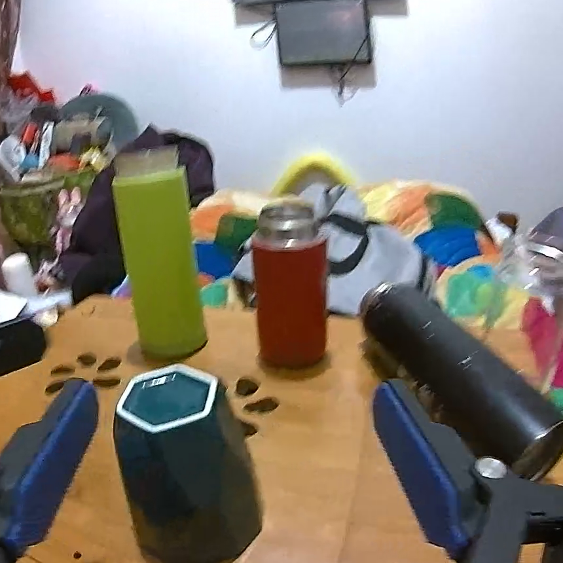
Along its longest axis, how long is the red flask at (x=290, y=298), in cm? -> 14.2
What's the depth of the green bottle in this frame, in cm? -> 33.7
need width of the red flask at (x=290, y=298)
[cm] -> 5.9
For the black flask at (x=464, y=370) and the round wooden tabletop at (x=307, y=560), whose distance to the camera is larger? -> black flask
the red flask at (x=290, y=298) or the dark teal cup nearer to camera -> dark teal cup
